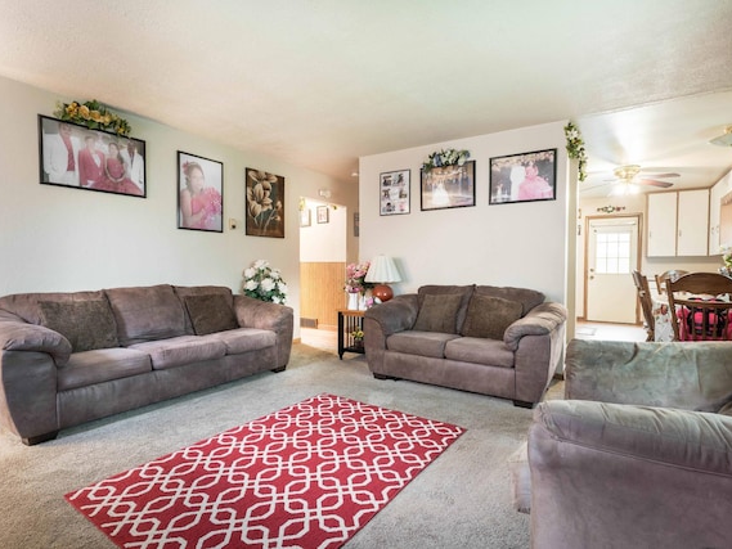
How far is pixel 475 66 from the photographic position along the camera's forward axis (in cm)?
272

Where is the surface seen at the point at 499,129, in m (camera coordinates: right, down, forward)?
(1.39, -1.51, 4.06)

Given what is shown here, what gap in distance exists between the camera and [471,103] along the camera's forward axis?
3.37 meters

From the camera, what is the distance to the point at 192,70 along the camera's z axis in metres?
2.83

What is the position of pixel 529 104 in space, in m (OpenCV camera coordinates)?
(1.42, -1.47, 3.39)

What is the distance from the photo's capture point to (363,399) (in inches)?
129

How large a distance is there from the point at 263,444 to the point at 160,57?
2590 mm

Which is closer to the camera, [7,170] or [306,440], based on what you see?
[306,440]

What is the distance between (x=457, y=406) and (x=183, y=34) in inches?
124

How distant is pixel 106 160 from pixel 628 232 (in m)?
7.99

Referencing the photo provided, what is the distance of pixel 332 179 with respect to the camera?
20.6ft

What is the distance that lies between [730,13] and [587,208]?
19.3 ft

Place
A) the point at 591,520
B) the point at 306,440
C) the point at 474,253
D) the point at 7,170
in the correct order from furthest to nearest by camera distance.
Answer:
the point at 474,253 > the point at 7,170 > the point at 306,440 > the point at 591,520

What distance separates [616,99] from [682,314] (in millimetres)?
1855

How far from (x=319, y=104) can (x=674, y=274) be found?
3.89 meters

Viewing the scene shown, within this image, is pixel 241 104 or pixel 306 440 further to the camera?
pixel 241 104

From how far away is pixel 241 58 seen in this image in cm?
266

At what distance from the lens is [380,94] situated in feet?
10.5

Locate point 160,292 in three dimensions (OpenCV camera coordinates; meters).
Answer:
(-1.97, 0.17, 3.83)

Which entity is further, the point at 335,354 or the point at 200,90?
the point at 335,354

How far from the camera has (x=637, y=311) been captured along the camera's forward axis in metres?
6.99

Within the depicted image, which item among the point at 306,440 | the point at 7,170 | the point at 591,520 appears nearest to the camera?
the point at 591,520

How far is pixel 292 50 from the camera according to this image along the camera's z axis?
2.55m
